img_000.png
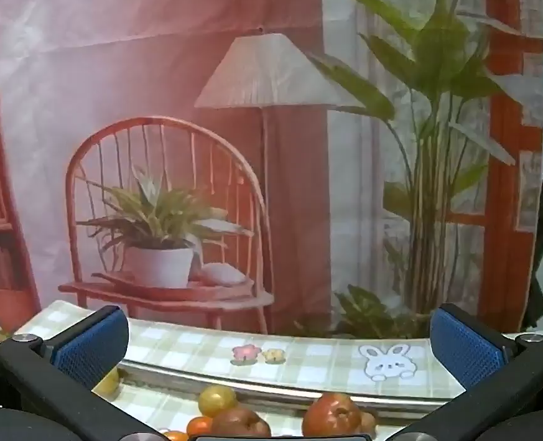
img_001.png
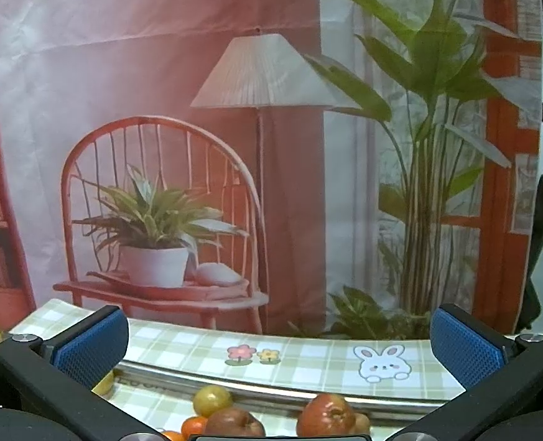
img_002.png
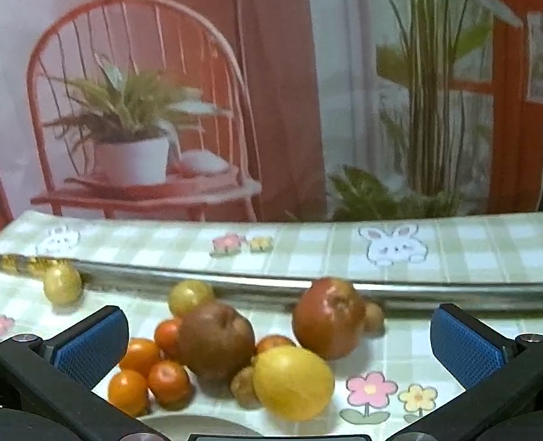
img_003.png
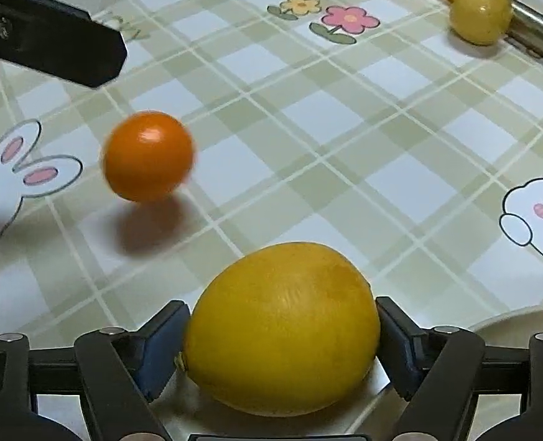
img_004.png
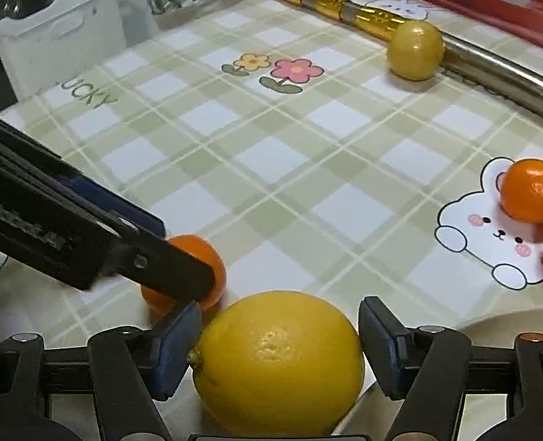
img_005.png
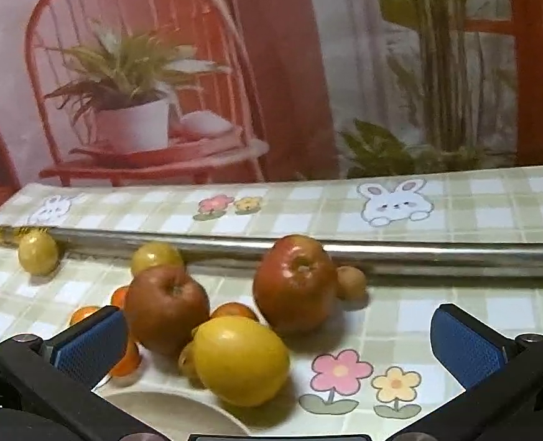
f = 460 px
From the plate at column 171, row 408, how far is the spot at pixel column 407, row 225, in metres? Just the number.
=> 0.278
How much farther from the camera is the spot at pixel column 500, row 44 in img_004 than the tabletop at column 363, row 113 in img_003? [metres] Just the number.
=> 0.143
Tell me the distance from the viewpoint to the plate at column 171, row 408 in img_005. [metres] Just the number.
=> 0.289
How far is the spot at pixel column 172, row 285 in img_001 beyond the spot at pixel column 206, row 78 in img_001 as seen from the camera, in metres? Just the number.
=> 0.151
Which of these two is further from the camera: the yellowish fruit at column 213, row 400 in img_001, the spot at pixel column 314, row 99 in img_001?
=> spot at pixel column 314, row 99 in img_001
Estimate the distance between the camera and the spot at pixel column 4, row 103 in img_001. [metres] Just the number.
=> 0.871
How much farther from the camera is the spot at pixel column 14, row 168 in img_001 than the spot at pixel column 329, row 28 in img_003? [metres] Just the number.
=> 0.585
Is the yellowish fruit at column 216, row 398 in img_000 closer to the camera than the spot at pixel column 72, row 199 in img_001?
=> yep
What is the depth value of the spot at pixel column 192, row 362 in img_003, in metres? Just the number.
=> 0.127
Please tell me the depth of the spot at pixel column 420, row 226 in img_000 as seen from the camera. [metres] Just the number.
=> 0.831
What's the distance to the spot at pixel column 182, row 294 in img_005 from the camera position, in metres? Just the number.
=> 0.336
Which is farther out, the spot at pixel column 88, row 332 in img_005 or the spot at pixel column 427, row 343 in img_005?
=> spot at pixel column 427, row 343 in img_005
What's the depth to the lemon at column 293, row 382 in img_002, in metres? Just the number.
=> 0.334
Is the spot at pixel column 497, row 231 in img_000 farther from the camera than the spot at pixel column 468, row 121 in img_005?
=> yep
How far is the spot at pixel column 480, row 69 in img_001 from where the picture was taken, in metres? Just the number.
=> 0.722
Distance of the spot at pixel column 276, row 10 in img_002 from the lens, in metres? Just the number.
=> 0.666
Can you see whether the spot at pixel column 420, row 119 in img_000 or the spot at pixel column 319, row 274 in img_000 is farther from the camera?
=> spot at pixel column 319, row 274 in img_000
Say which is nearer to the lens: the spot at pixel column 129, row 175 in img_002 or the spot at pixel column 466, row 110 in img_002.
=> spot at pixel column 466, row 110 in img_002
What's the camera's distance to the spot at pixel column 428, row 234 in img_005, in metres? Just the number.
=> 0.422
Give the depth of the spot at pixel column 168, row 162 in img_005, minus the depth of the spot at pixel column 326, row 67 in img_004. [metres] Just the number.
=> 0.424
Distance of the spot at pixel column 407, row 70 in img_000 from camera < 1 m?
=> yep
